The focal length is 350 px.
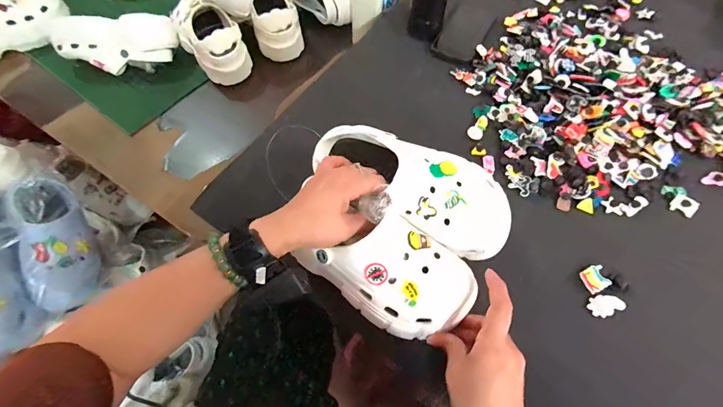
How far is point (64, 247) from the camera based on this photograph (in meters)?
0.602

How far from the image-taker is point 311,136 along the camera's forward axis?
1.623 ft

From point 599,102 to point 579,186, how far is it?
0.507 feet

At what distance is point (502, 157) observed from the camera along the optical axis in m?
0.515

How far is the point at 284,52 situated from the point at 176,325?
0.608 m

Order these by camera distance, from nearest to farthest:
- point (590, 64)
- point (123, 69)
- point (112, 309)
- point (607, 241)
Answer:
point (112, 309) → point (607, 241) → point (590, 64) → point (123, 69)

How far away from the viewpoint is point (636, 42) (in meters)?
0.620

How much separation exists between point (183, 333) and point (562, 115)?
0.592 metres

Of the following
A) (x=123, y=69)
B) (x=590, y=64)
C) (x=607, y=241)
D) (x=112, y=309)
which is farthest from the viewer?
(x=123, y=69)

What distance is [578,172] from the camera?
0.483 metres

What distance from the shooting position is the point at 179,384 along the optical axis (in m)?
0.711

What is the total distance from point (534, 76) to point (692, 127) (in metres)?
0.232

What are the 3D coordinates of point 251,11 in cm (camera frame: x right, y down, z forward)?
(-22.5, -39.0, 71.0)

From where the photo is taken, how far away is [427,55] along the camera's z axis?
0.618m

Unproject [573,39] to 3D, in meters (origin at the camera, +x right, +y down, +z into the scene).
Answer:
(0.363, -0.281, 0.598)

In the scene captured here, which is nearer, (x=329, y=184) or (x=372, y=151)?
(x=329, y=184)

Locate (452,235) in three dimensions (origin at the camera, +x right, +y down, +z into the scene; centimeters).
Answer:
(10.0, 3.4, 38.1)

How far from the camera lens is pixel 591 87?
554 mm

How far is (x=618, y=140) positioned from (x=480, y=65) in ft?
0.801

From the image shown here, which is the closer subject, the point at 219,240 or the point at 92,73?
the point at 219,240

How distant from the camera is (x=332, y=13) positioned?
2.544 ft

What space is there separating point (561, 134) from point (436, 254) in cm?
31.5

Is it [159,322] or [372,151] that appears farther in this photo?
[372,151]
